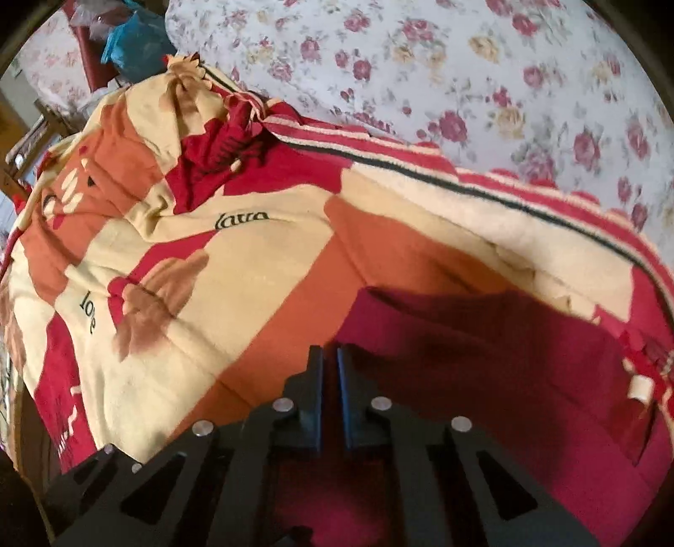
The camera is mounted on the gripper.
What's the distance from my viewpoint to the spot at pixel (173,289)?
16.7 cm
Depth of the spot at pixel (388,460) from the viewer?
6.0 cm
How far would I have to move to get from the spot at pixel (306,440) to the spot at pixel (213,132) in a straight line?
30.1 cm
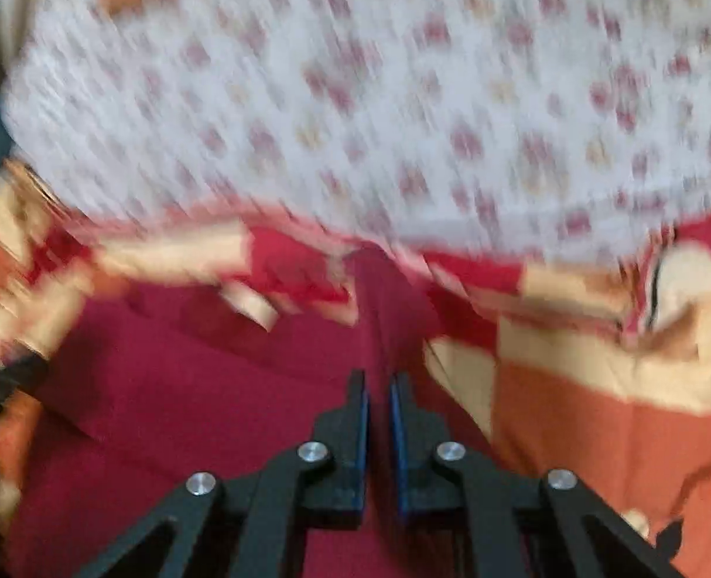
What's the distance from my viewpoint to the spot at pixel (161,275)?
38.0 cm
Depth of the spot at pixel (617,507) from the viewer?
15.8 cm
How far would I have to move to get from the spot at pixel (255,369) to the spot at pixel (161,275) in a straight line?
20.8 cm
